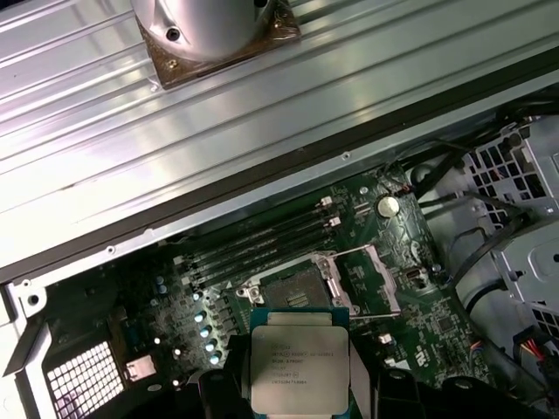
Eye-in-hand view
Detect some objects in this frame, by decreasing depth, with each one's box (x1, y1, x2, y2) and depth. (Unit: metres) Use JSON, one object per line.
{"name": "brown metal plate", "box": [137, 1, 301, 89], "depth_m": 0.366}
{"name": "black cable", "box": [383, 138, 473, 174], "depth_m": 0.352}
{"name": "black cable", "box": [419, 193, 461, 209], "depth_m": 0.347}
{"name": "green motherboard", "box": [90, 168, 489, 387], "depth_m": 0.332}
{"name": "black cable", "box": [466, 278, 507, 314], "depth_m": 0.331}
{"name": "black cable", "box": [447, 286, 547, 393], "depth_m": 0.314}
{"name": "black cable", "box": [463, 190, 523, 216], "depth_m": 0.313}
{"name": "black cable", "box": [414, 121, 500, 199], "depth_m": 0.303}
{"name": "black cable", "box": [448, 215, 525, 287], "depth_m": 0.260}
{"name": "black cable", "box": [400, 88, 559, 197], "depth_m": 0.257}

